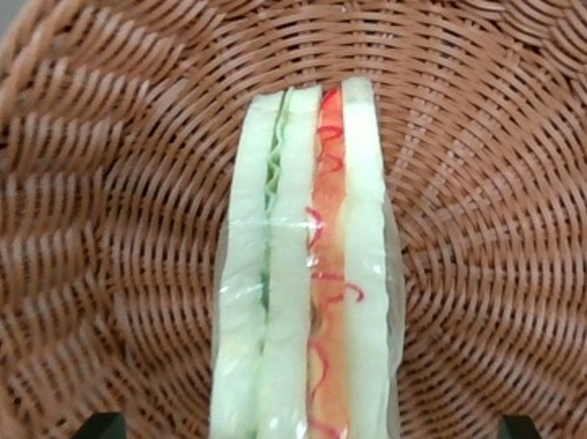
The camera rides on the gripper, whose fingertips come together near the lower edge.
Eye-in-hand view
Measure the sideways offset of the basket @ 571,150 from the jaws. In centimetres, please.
right by 9.6 cm
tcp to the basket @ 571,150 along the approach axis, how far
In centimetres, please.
around 10.0 cm
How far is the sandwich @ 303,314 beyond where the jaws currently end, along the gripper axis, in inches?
around 0.7 in
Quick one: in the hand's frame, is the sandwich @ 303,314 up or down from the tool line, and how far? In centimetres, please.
up by 2.4 cm
